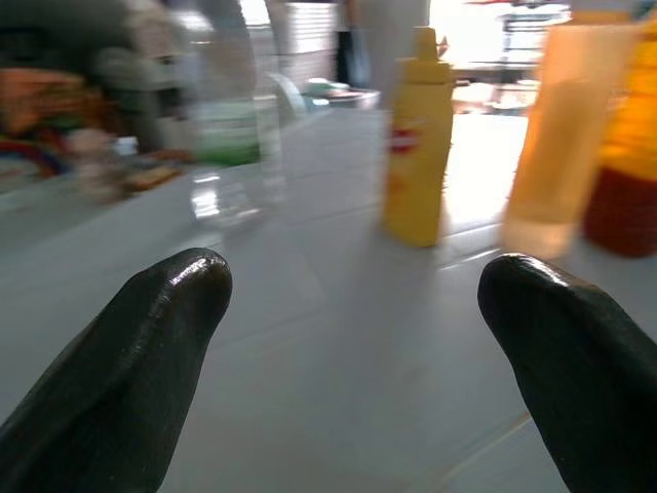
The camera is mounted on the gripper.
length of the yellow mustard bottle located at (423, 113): 15 cm.
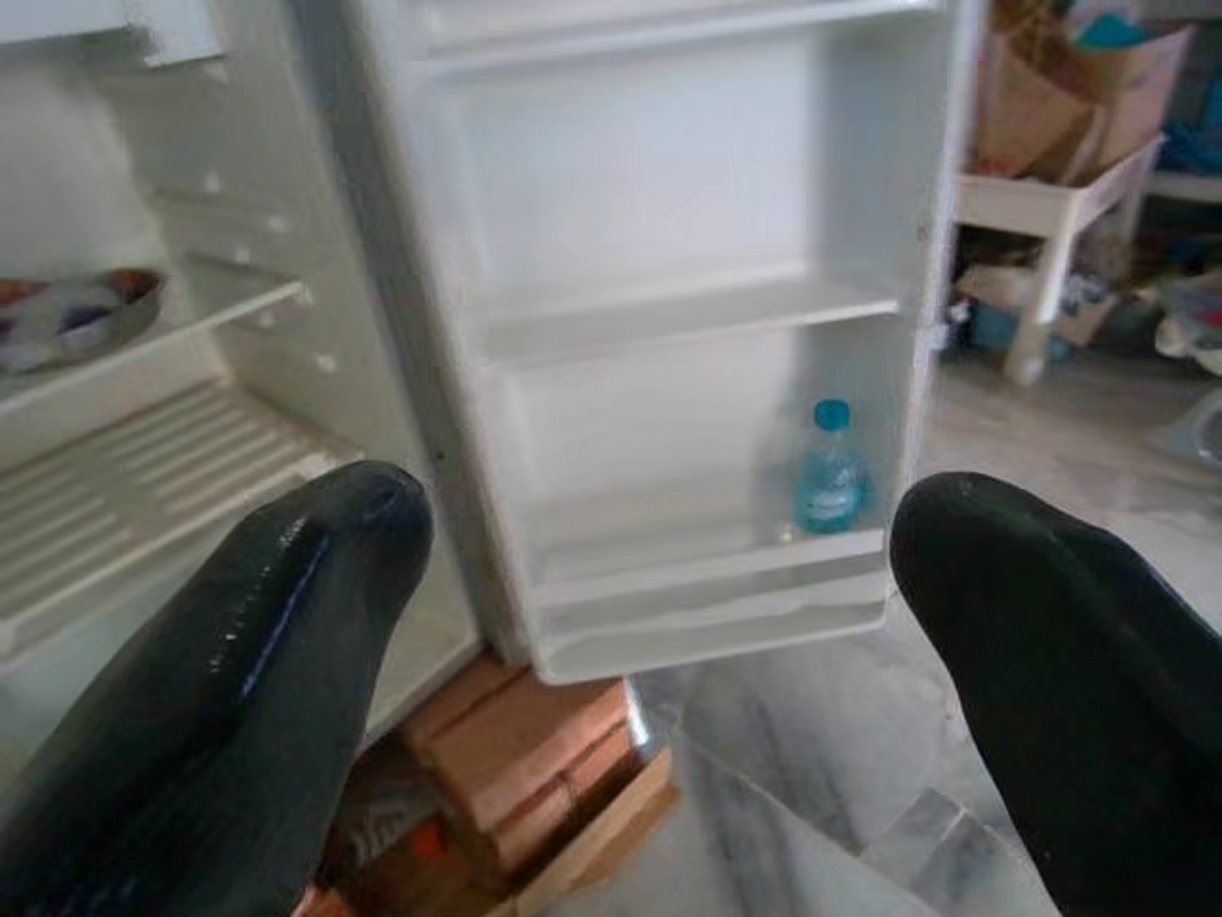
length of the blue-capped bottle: 12 cm.
